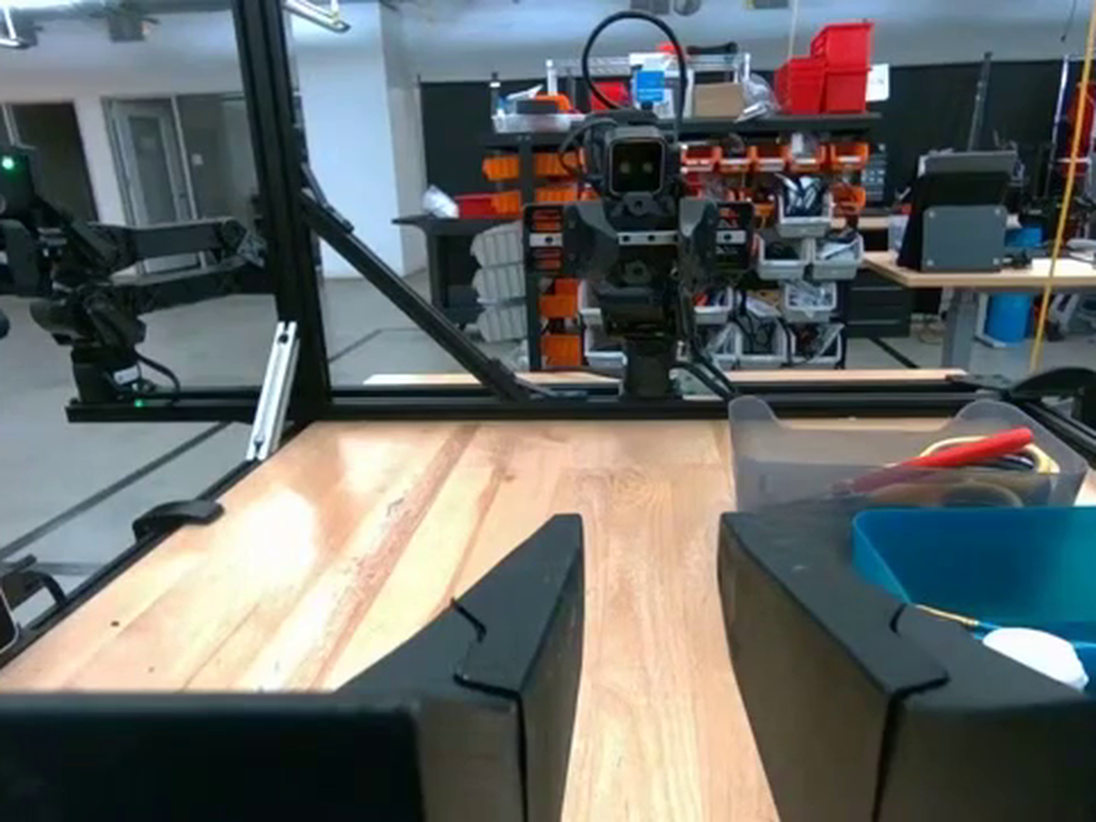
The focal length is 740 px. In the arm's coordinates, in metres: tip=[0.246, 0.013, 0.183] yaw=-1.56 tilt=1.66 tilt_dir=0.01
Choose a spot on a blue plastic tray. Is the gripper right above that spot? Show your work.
Blue plastic tray: at (1072, 571)
Where the gripper would land: below the image
Offset right in the image ~ 0.260 m
Offset up in the image ~ 0.266 m
Image right, in the arm's axes = (cos(yaw), sin(yaw)) = (cos(-1.56), sin(-1.56)) = (0.011, -1.000)
Image up, in the arm's axes = (-sin(yaw), cos(yaw)) = (1.000, 0.011)
Move = offset right * image right + offset up * image up = 0.260 * (0.011, -1.000) + 0.266 * (1.000, 0.011) = (0.269, -0.257) m
New position = tip + move = (0.246, 0.013) + (0.269, -0.257) = (0.515, -0.244) m
Distance to move = sqrt(0.269**2 + (-0.257)**2) = 0.372 m
Lined up (within 0.02 m)? 0.372 >= 0.02, so no
